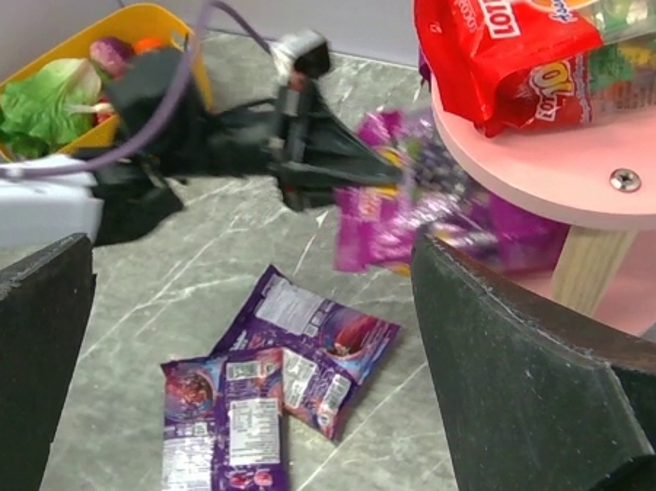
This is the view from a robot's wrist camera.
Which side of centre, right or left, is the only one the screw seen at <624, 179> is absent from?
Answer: left
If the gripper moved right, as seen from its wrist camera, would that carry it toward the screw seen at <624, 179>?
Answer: yes
